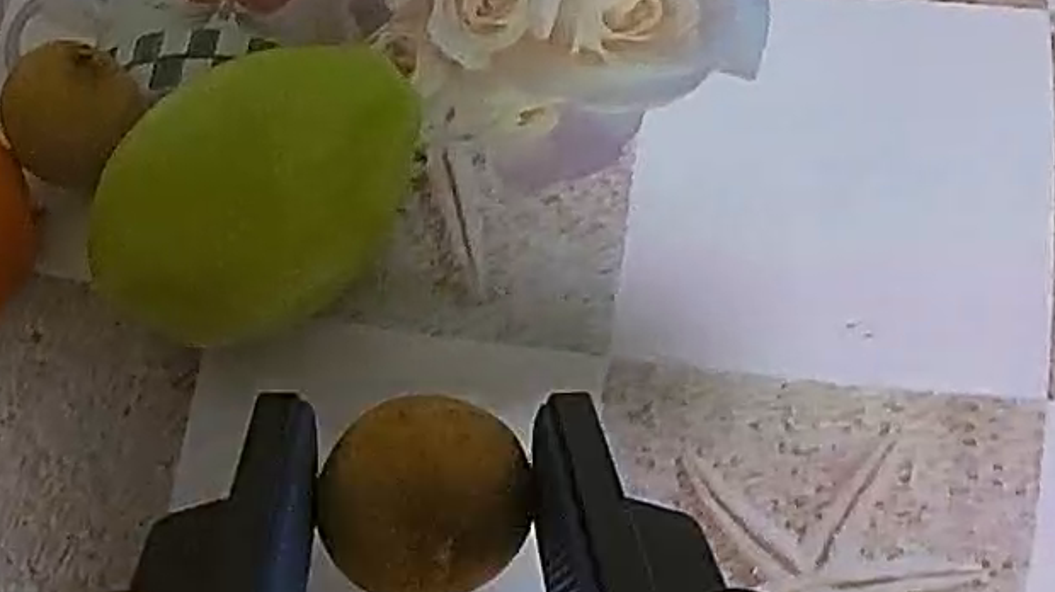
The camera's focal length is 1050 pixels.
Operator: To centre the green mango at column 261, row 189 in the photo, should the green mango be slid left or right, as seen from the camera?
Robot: right
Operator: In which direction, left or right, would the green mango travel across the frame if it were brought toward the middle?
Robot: right
